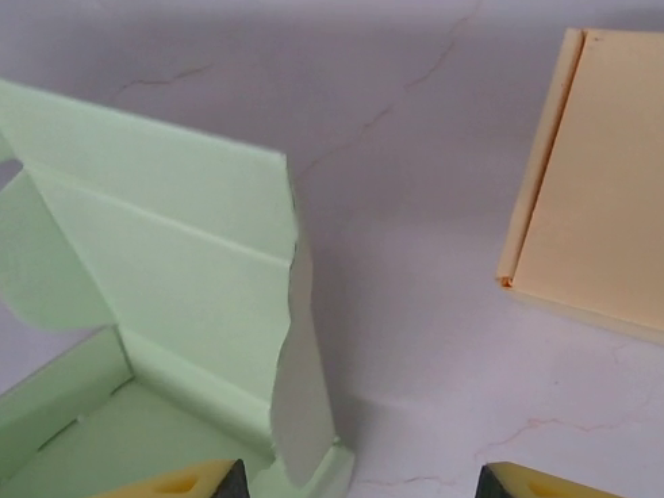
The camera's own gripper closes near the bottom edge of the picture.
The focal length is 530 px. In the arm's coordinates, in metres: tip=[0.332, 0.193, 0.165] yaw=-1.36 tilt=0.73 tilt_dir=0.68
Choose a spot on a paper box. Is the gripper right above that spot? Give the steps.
Paper box: at (649, 232)
Where the gripper would land: (488, 428)
Gap right in the picture: about 0.063 m
Gap up in the picture: about 0.069 m
Picture right, in the arm's axes = (cos(yaw), sin(yaw)) = (cos(-1.36), sin(-1.36)) = (0.209, -0.978)
Picture up, in the arm's axes = (-sin(yaw), cos(yaw)) = (0.978, 0.209)
Move = gap right * picture right + gap up * picture up = 0.063 * (0.209, -0.978) + 0.069 * (0.978, 0.209) = (0.081, -0.047) m
Goal = tip + move = (0.332, 0.193) + (0.081, -0.047) = (0.413, 0.146) m
Length of the move = sqrt(0.081^2 + (-0.047)^2) = 0.094 m
Lined up (within 0.02 m)? 0.094 >= 0.02, so no
